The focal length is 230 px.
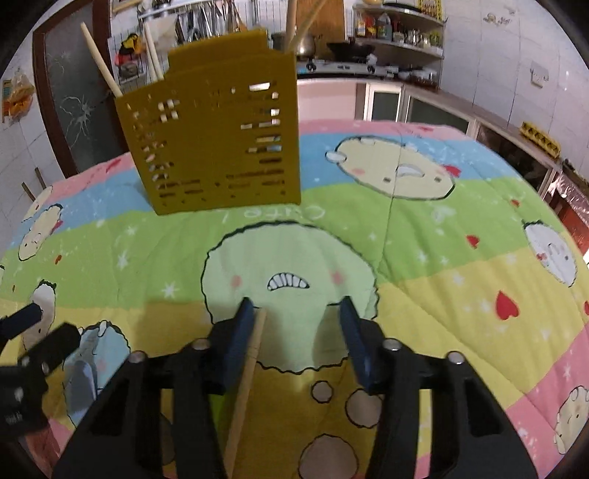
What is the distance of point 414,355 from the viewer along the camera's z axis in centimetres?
6.7

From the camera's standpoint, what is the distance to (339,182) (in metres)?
0.216

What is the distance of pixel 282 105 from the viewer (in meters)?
0.142

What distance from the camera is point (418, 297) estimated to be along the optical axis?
5.03 inches

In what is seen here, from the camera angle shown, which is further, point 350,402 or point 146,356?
point 350,402

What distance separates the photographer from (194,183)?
0.598 feet

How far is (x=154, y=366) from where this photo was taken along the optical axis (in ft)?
0.212

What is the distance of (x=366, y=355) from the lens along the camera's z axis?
0.073 meters

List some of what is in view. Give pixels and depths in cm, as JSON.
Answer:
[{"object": "chopstick", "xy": [246, 383], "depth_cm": 9.9}]

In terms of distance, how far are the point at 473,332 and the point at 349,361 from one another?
8.5cm

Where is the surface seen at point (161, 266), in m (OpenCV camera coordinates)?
(-0.102, 0.019, 0.152)

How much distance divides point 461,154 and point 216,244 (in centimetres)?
35.3

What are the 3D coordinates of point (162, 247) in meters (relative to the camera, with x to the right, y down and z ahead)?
(-0.110, 0.004, 0.166)

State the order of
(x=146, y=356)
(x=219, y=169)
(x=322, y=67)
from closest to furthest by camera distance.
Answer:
(x=146, y=356)
(x=219, y=169)
(x=322, y=67)

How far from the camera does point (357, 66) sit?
979 mm

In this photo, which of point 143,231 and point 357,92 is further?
point 357,92

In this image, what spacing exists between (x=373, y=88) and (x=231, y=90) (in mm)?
1309

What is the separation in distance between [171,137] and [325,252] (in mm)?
152
